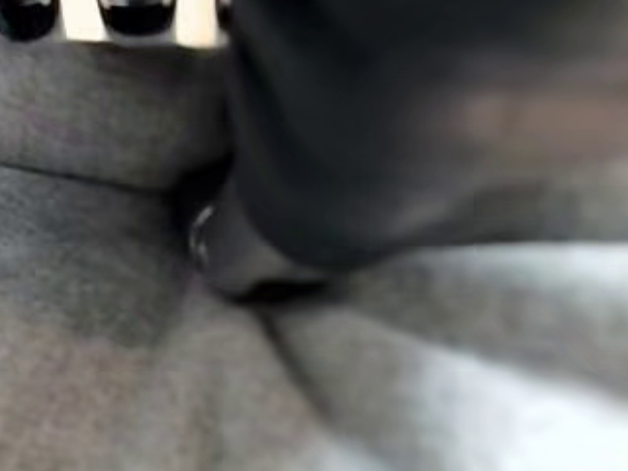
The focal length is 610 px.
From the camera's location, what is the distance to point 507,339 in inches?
3.62

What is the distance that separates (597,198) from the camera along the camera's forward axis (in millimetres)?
81

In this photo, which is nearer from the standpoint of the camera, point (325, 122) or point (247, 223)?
point (325, 122)

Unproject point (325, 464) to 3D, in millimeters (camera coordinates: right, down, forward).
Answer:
(2, 35, 95)

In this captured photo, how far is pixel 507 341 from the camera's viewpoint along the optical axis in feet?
0.302

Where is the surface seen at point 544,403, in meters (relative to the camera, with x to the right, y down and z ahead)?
(0.031, 0.023, 0.088)

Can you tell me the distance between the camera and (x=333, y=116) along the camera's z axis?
0.066 m

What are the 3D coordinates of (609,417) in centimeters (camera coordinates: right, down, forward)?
(3.8, 2.4, 8.4)

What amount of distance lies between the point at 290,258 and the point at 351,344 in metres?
0.019

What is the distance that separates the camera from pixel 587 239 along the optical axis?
85 mm

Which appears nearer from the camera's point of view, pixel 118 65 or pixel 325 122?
pixel 325 122

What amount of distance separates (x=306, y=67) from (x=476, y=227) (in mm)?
38

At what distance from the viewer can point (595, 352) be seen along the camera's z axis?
0.084 metres

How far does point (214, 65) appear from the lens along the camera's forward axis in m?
0.105

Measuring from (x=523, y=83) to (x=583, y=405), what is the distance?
0.156ft

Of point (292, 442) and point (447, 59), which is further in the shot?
point (292, 442)

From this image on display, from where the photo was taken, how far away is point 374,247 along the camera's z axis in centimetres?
8.9

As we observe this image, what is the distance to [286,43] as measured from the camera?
2.48 inches

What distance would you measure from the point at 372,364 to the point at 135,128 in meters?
0.055

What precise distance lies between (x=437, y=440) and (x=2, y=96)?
8.7 centimetres
